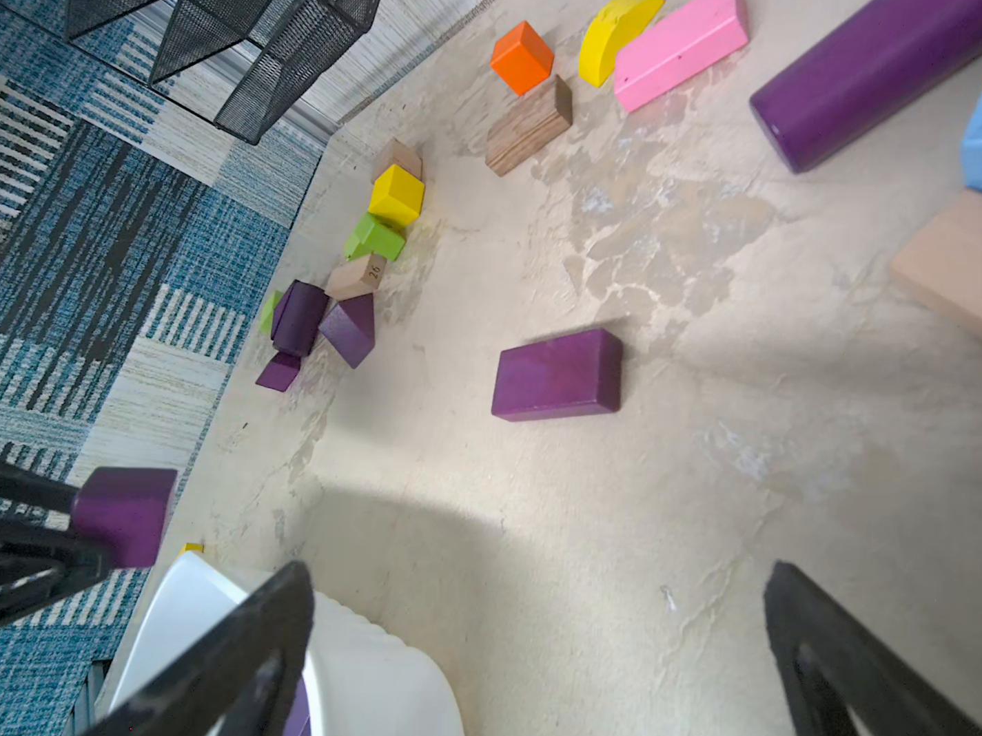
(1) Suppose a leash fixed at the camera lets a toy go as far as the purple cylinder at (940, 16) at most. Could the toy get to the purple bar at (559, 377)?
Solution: no
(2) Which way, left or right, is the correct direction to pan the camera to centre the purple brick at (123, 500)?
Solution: left
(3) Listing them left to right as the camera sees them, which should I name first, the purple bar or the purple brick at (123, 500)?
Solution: the purple brick
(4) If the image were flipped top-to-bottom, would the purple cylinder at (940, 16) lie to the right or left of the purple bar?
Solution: right
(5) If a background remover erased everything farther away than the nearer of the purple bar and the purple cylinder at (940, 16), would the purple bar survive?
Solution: no
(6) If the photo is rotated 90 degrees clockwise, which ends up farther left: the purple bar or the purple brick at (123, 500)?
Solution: the purple brick
